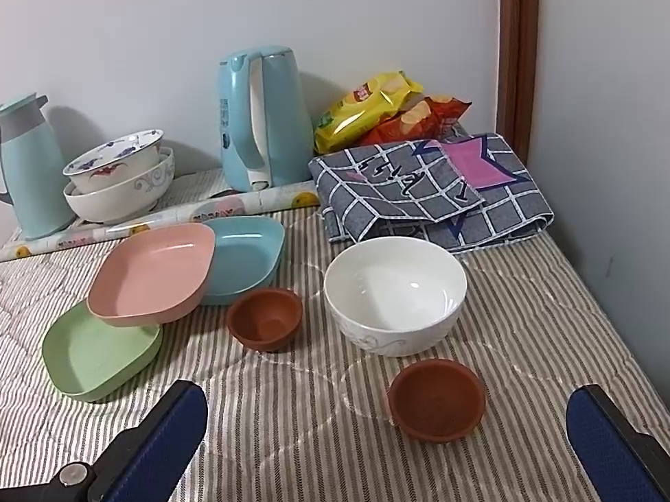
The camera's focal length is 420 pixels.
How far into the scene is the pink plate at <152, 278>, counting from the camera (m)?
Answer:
That's 0.410 m.
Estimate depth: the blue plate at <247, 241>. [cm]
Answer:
Somewhere near 50.1 cm.
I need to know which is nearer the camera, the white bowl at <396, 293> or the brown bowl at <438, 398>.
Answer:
The closer one is the brown bowl.
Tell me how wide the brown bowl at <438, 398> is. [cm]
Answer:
Looks like 7.3 cm.
